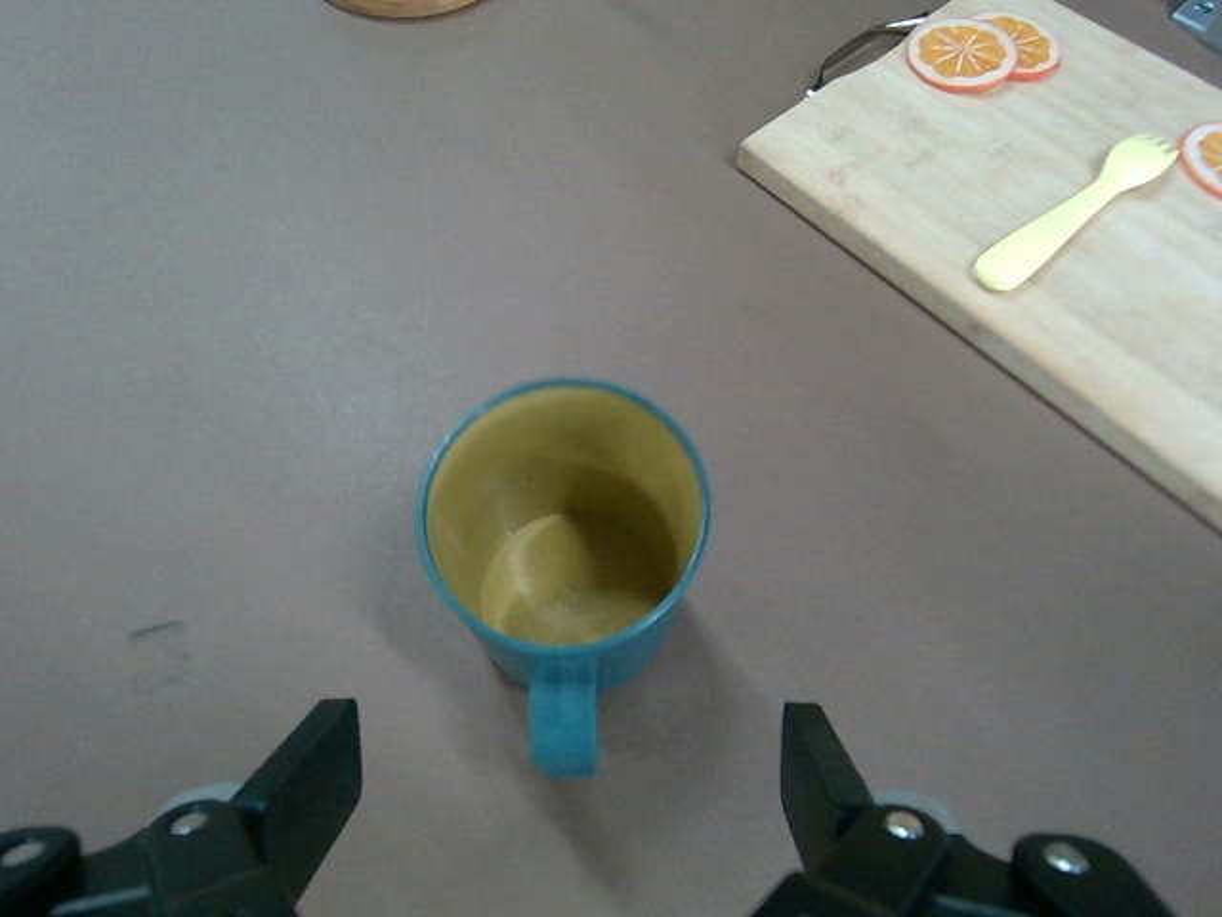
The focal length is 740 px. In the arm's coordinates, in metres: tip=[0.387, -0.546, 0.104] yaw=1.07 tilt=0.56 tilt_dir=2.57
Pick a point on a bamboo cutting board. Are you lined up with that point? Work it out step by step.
Bamboo cutting board: at (913, 172)
Spot straight below the gripper: (574, 761)
Offset right in the picture ≈ 0.172 m
Offset up in the picture ≈ 0.286 m
Picture right, in the arm's axes = (cos(yaw), sin(yaw)) = (cos(1.07), sin(1.07)) = (0.480, 0.877)
Picture up, in the arm's axes = (-sin(yaw), cos(yaw)) = (-0.877, 0.480)
Move = offset right · picture right + offset up · picture up = 0.172 · (0.480, 0.877) + 0.286 · (-0.877, 0.480) = (-0.168, 0.288) m
New position = tip + move = (0.387, -0.546) + (-0.168, 0.288) = (0.219, -0.258) m
Distance to move = √((-0.168)² + 0.288²) = 0.333 m
Lined up (within 0.02 m)? 0.333 ≥ 0.02, so no
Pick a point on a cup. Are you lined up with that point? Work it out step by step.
Cup: at (562, 514)
Spot straight below the gripper: (574, 761)
Offset right in the picture ≈ -0.007 m
Offset up in the picture ≈ 0.102 m
Picture right, in the arm's axes = (cos(yaw), sin(yaw)) = (cos(1.07), sin(1.07)) = (0.480, 0.877)
Picture up, in the arm's axes = (-sin(yaw), cos(yaw)) = (-0.877, 0.480)
Move = offset right · picture right + offset up · picture up = -0.007 · (0.480, 0.877) + 0.102 · (-0.877, 0.480) = (-0.093, 0.043) m
New position = tip + move = (0.387, -0.546) + (-0.093, 0.043) = (0.294, -0.503) m
Distance to move = √((-0.093)² + 0.043²) = 0.102 m
Lined up (within 0.02 m)? 0.102 ≥ 0.02, so no
